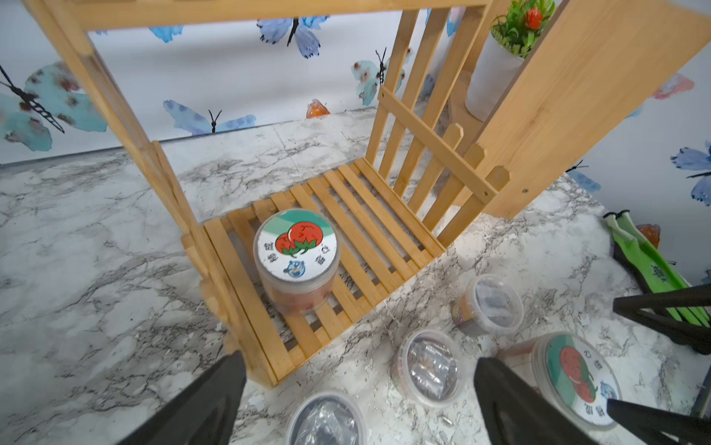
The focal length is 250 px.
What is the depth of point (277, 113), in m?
0.490
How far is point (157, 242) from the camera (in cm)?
32.0
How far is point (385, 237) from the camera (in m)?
0.371
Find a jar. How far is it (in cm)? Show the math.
Position in the image: (297, 243)
Edge pixels: (258, 271), (339, 251)
Apparent size = √((339 - 258)² + (271 - 251)²) = 83 px
Actual size ≈ 7.6 cm
Depth = focal length · actual size / apparent size = 250 · 7.6 / 83 = 22.9 cm
